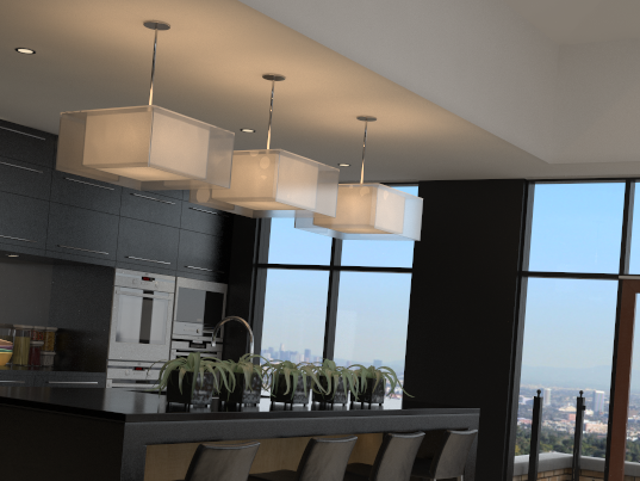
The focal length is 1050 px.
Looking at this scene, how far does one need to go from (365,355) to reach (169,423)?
4700 millimetres

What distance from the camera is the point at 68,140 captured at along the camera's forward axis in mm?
4595

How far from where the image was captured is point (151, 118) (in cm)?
434

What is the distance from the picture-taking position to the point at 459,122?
623 centimetres

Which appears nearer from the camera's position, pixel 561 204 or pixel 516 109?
pixel 516 109

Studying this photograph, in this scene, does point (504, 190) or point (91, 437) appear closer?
point (91, 437)

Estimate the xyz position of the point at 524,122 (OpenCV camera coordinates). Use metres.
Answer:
(1.32, -0.76, 6.90)

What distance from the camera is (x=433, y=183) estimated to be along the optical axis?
834 centimetres

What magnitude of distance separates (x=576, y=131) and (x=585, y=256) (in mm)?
991

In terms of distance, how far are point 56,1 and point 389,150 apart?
3.19 m

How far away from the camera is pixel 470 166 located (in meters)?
7.62

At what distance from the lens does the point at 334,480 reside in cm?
486

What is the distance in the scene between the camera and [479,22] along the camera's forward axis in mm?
6282

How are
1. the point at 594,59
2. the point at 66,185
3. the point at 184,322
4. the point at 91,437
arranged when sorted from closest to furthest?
1. the point at 91,437
2. the point at 594,59
3. the point at 66,185
4. the point at 184,322

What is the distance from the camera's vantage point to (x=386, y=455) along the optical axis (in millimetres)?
5246

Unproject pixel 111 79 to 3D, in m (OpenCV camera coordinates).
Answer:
(-1.15, -0.88, 5.86)

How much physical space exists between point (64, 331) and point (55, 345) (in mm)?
153

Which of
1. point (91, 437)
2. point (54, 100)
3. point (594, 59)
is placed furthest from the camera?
point (594, 59)

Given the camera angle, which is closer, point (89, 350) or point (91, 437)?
point (91, 437)

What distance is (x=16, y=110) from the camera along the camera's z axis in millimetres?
6904

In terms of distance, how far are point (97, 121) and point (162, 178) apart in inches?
17.5

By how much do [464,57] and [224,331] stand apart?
4.01 metres

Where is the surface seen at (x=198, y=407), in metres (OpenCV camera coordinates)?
(-0.51, 0.71, 4.41)
